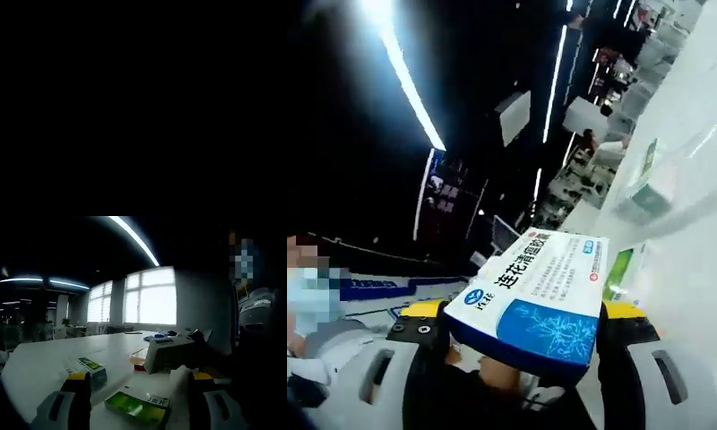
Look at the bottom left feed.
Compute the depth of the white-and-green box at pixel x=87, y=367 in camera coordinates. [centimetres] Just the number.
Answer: 21.9
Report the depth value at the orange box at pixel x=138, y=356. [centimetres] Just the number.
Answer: 47.1
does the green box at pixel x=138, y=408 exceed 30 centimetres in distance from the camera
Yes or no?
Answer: no
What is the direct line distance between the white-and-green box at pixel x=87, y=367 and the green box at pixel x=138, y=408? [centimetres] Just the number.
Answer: 17.7
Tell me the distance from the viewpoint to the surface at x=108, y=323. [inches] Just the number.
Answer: 142.7
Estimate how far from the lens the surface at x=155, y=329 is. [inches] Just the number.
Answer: 106.3
